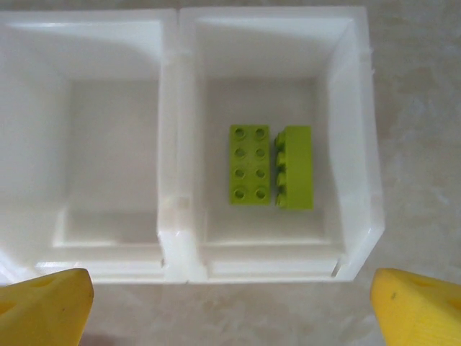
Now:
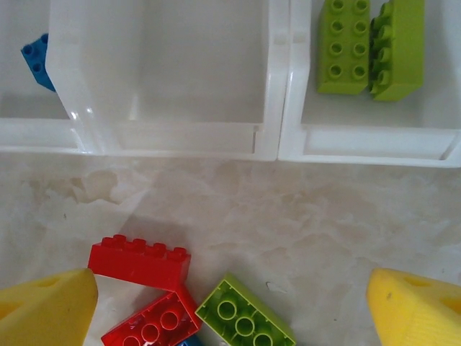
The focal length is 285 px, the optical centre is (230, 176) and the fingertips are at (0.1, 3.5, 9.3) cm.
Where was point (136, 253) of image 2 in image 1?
out of view
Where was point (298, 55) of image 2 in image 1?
[183, 217]
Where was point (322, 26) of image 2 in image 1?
[228, 149]
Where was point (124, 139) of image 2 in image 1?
[43, 271]
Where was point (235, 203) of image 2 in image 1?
[159, 311]
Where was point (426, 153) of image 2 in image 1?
[319, 272]
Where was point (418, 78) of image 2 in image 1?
[308, 204]
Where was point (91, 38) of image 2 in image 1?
out of view
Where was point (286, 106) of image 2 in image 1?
[181, 253]
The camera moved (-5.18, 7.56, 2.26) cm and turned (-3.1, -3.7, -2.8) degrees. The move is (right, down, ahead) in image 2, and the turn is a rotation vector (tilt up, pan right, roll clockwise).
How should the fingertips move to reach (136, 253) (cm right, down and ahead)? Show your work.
Same point in image 1: out of view, so can't triangulate
Depth: about 19.3 cm
Right of the camera = (x - centre x) * depth / focal length = (136 - 230) * 19.3 / 285 = -6.4 cm
Down from the camera = (y - centre y) * depth / focal length = (253 - 176) * 19.3 / 285 = 5.2 cm
From the fingertips = (right, down, depth) - fingertips = (-6.4, 5.2, 19.3) - (0.1, 3.5, 9.3) = (-6.5, 1.7, 10.0) cm
Between the fingers? no
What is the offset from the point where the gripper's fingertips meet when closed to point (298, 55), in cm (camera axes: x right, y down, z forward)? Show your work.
Same point in image 1: (183, 217)
Lens distortion: small
Without the rotation = (183, 217) rotated by (3.1, 3.7, 2.8) degrees = (200, 199)
Disparity in y = 199 - 55 = 144 px
Pixels from centre = 199 - 176 = 23 px
Depth = (focal length * move down - pixels from centre * move ahead) / disparity = (285 * 7.56 - 23 * 2.26) / 144 = (2154.6 - 51.98) / 144 = 2102.62 / 144 = 14.6 cm
Right of the camera = (x - centre x) * depth / focal length = (298 - 230) * 14.6 / 285 = 3.5 cm
Down from the camera = (y - centre y) * depth / focal length = (55 - 176) * 14.6 / 285 = -6.2 cm
From the fingertips = (right, down, depth) - fingertips = (3.5, -6.2, 14.6) - (0.1, 3.5, 9.3) = (3.4, -9.7, 5.3) cm
Between the fingers? no
